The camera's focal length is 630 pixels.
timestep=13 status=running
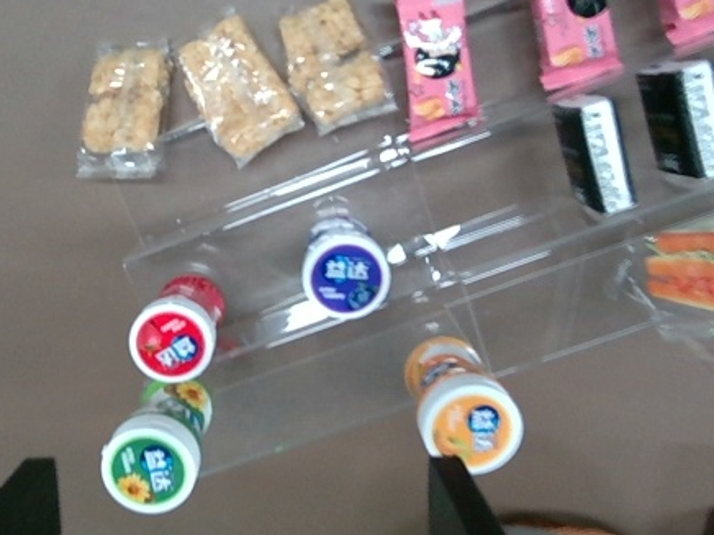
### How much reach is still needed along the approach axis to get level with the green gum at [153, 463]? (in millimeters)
approximately 190 millimeters

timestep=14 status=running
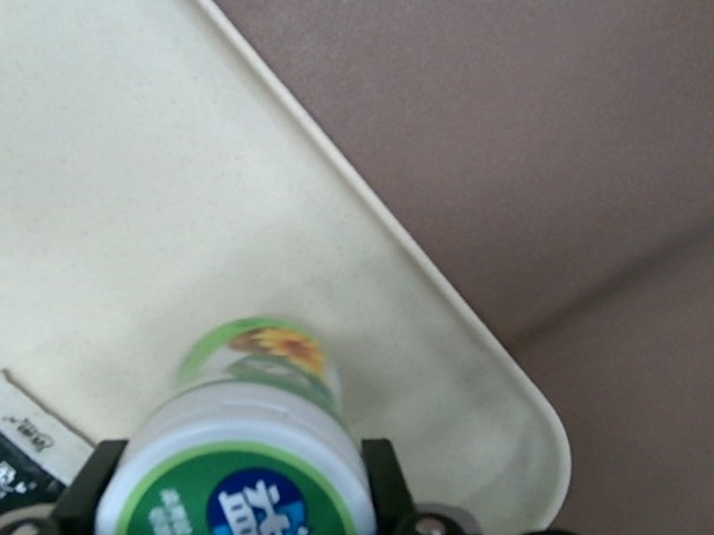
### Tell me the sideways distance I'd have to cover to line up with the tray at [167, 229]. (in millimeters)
left by 30 millimeters

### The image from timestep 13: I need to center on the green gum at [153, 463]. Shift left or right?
left

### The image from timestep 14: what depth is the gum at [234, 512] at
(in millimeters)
approximately 115 millimeters

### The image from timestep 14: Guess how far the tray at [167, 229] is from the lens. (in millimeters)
approximately 205 millimeters

